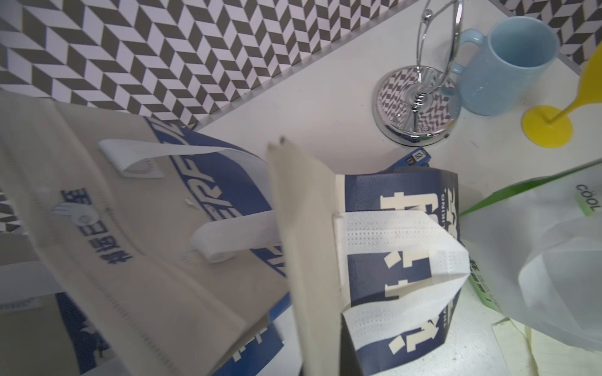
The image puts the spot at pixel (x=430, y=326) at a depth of 155 millimetres.
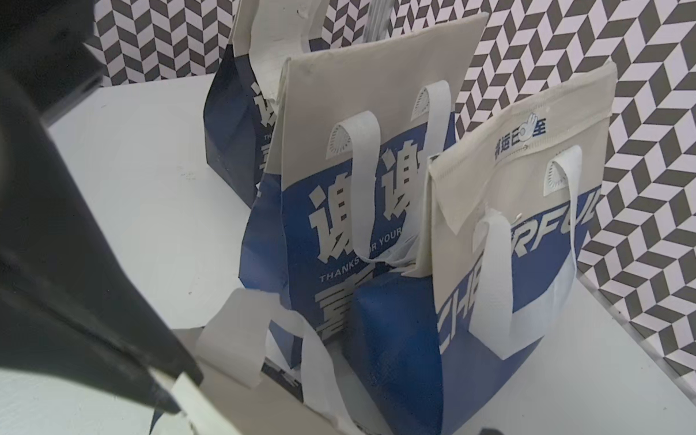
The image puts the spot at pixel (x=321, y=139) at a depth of 242 millimetres.
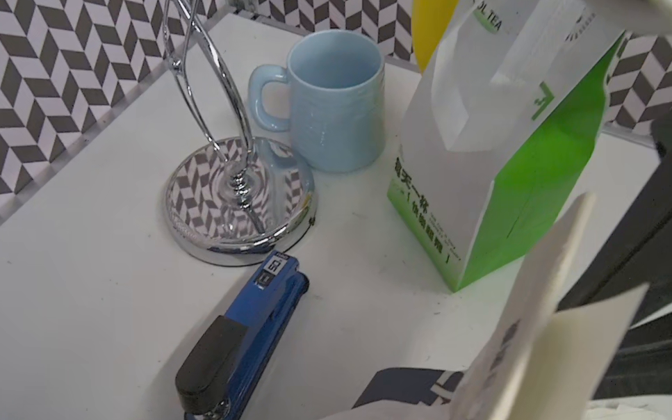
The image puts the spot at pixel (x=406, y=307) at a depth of 407 millimetres.
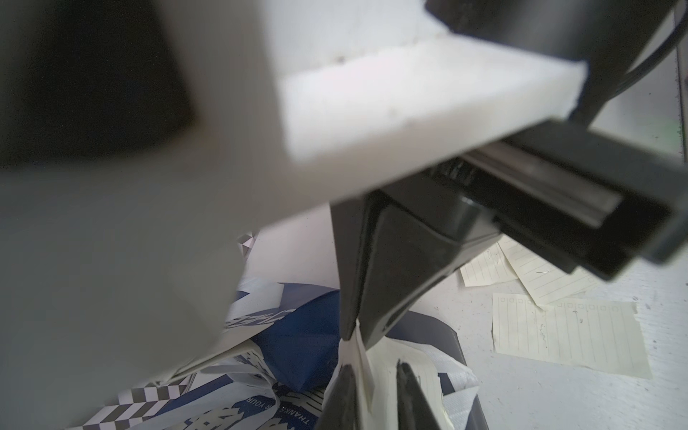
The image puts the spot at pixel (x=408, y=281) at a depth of 74 millimetres.
